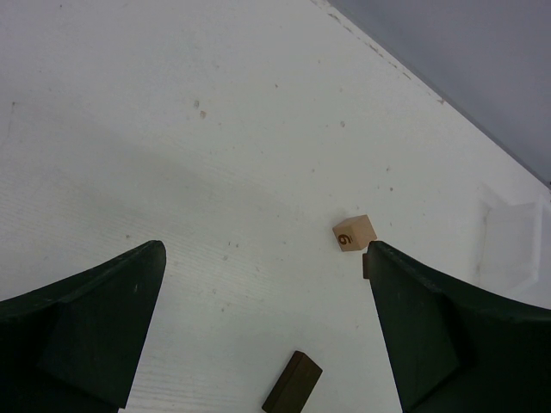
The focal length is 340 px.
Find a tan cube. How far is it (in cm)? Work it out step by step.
Position in the image: (354, 232)
Opposite edges: (338, 241), (372, 227)
Apparent size = sqrt((372 - 338)**2 + (241 - 227)**2) = 37 px
True size ~ 4.0 cm
Depth = focal length * true size / apparent size = 340 * 4.0 / 37 = 36.8 cm
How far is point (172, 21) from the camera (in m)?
0.32
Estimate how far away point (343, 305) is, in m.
0.37
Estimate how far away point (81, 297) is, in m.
0.09
